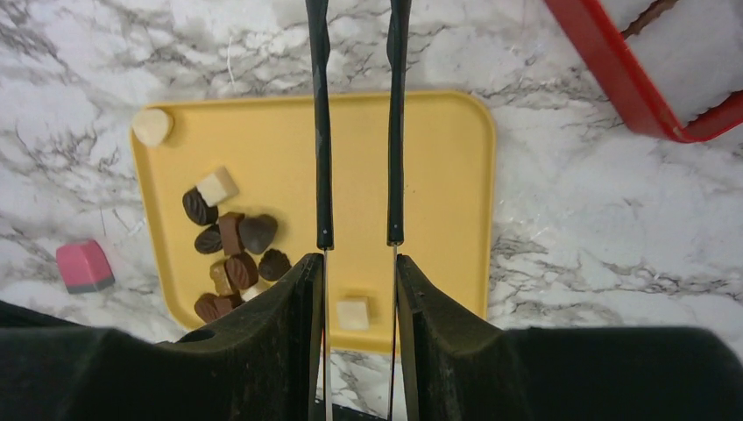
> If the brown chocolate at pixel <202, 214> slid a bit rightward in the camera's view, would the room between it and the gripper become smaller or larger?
Smaller.
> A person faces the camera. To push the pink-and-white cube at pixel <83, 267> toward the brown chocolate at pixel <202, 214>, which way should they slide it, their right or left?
Left.
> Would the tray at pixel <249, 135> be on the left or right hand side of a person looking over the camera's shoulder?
Left.
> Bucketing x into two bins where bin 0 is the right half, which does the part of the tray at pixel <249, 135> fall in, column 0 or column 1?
Column 1.
